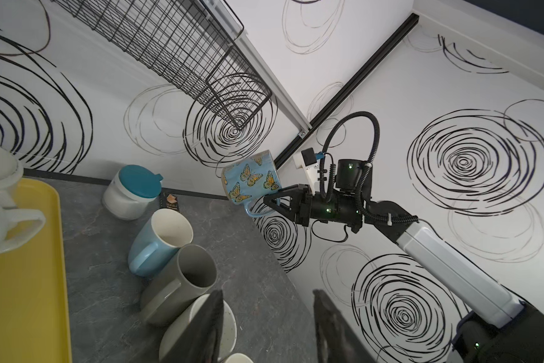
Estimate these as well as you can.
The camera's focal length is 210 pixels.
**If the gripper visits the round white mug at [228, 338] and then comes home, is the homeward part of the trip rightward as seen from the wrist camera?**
Yes

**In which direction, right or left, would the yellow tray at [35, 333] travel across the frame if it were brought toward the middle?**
Right

